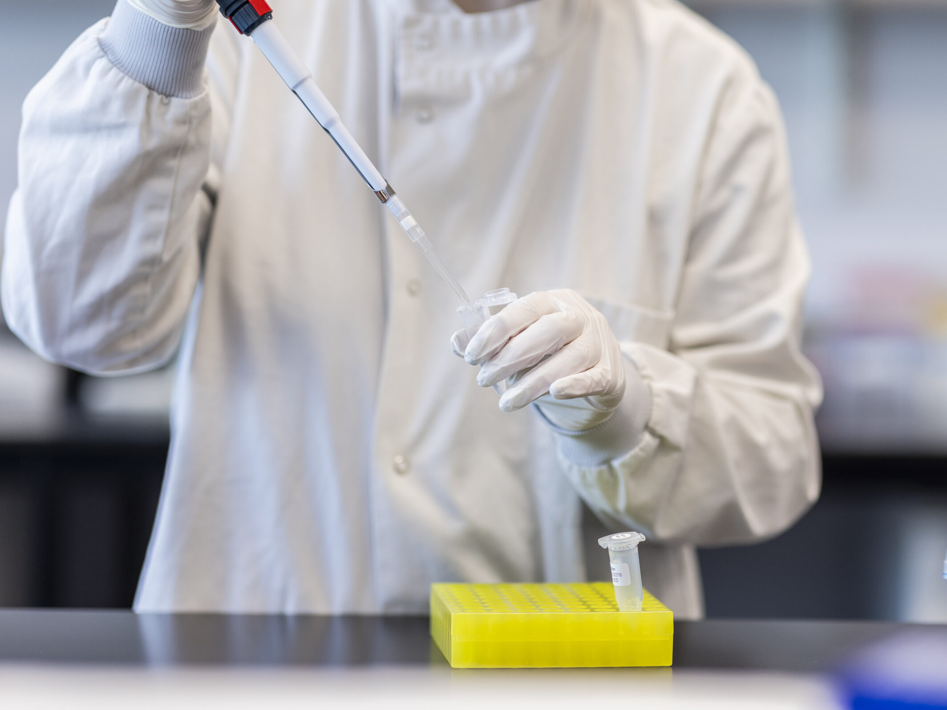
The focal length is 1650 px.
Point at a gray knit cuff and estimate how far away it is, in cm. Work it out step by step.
Pixel: (156, 52)
Endpoints: (107, 24), (200, 75)
Size in the image = sqrt((200 - 107)**2 + (75 - 24)**2) = 106 px
Real size ~ 6.8 cm
Distance from the camera = focal length * real size / size in the image = 1650 * 6.8 / 106 = 105.8 cm
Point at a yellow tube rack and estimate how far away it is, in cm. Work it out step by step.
Pixel: (544, 627)
Endpoints: (431, 618), (670, 634)
Size in the image = sqrt((670 - 431)**2 + (634 - 618)**2) = 240 px
Real size ~ 13.5 cm
Distance from the camera = focal length * real size / size in the image = 1650 * 13.5 / 240 = 92.8 cm
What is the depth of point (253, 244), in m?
1.208
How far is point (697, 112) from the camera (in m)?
1.272
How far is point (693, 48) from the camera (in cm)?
130.3
